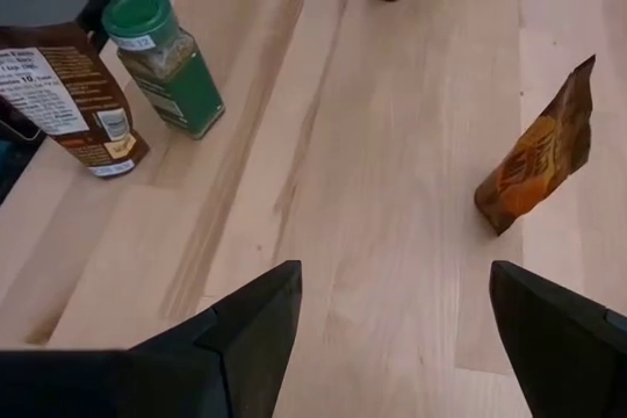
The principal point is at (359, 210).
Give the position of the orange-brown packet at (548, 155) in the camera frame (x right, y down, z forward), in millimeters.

(116, -35, 231)

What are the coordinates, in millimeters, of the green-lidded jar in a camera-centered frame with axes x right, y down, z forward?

(-137, -105, 258)

